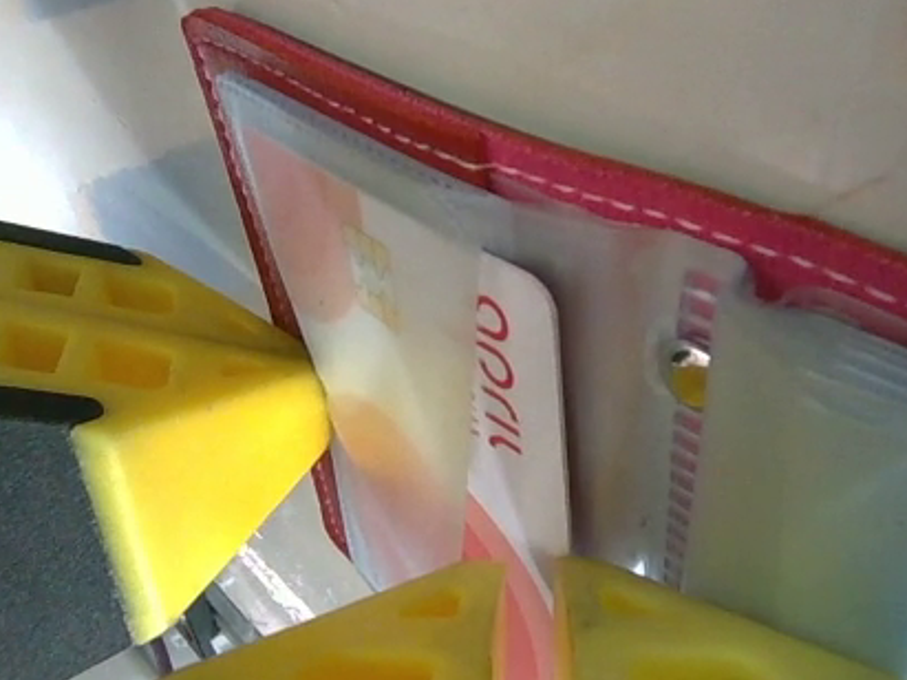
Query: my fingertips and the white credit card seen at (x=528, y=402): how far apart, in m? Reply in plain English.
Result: The distance from the fingertips to the white credit card seen at (x=528, y=402) is 0.023m.
